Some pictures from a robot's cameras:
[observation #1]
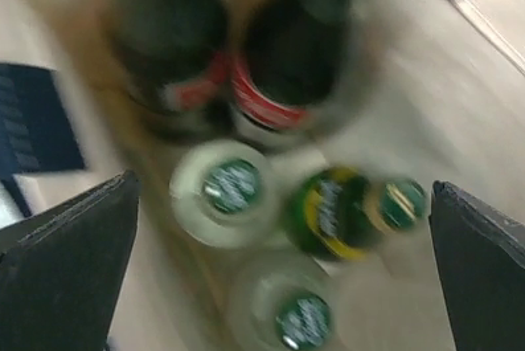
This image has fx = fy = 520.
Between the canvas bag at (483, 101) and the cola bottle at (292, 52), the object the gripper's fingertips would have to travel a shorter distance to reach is the cola bottle.
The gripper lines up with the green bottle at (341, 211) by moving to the right.
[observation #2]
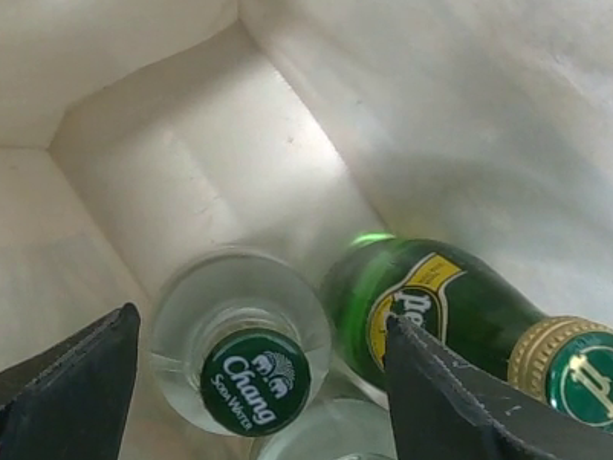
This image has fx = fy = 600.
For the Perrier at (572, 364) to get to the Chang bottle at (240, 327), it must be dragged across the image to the left.
